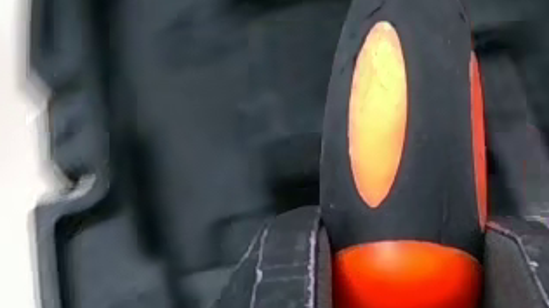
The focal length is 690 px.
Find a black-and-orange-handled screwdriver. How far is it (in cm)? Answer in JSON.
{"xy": [403, 164], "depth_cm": 9.7}
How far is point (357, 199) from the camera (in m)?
0.097
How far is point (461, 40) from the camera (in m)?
0.110
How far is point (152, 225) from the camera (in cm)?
16.3
